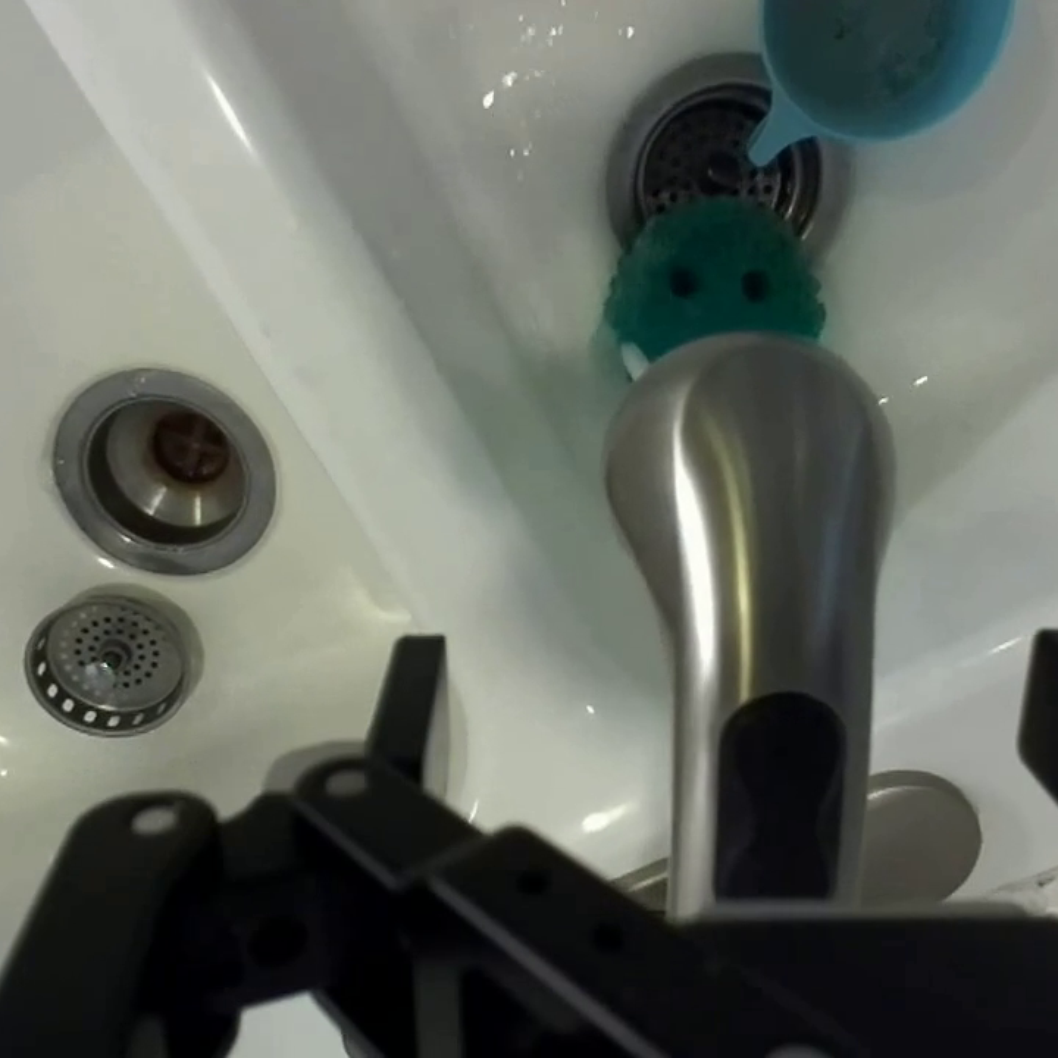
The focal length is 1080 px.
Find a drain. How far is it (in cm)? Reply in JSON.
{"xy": [676, 159], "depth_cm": 49.9}
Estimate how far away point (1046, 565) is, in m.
0.396
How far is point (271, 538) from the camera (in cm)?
57.2
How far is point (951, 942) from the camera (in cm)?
9.2
